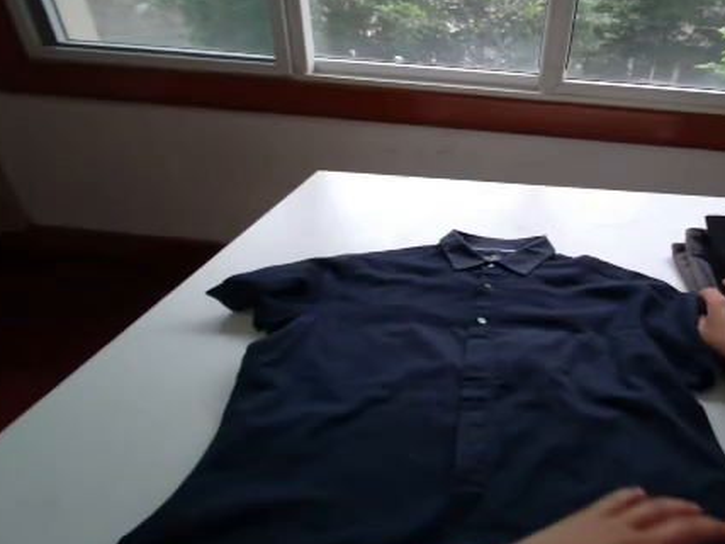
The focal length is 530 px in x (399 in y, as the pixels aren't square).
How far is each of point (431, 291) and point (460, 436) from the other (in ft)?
0.809

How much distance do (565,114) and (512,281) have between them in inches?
46.08

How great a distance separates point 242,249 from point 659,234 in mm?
644

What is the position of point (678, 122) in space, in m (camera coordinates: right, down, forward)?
(1.063, -0.655, 1.544)

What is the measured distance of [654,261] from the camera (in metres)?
0.703

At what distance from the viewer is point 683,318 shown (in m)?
0.573

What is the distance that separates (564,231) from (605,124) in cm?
105.5

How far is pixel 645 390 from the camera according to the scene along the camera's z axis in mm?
506

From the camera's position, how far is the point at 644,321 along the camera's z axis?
1.919ft

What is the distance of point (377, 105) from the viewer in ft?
5.461

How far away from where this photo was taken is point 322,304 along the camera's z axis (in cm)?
69.6

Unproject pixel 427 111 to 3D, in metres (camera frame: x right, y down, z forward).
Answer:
(0.194, -0.681, 1.647)

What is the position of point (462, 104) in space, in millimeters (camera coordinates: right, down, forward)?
(295, -688, 1559)

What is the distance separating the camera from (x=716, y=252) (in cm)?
62.9

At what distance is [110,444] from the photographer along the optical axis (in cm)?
54.9

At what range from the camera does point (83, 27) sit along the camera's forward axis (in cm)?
180.3
